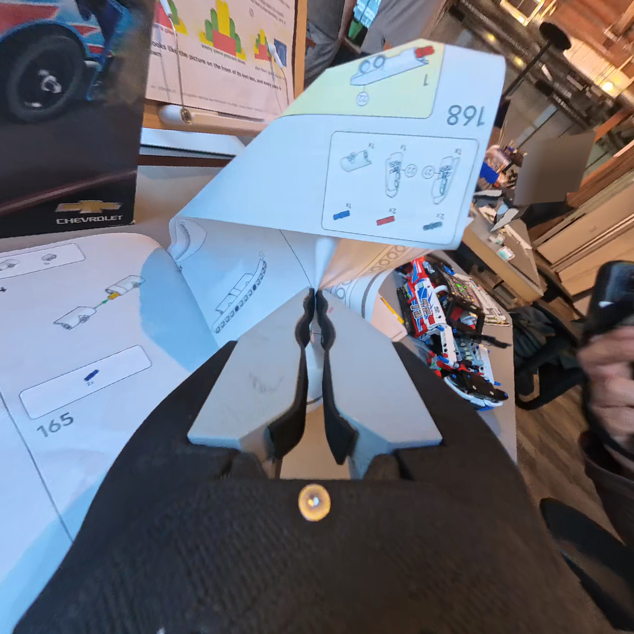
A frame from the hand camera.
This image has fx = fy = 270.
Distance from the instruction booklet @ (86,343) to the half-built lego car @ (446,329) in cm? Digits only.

37.5

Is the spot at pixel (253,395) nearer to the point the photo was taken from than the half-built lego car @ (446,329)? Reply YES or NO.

YES

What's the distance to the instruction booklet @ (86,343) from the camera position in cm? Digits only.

15.2

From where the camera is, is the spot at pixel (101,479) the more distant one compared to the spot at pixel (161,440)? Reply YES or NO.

YES

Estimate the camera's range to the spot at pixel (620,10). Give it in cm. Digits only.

424.1

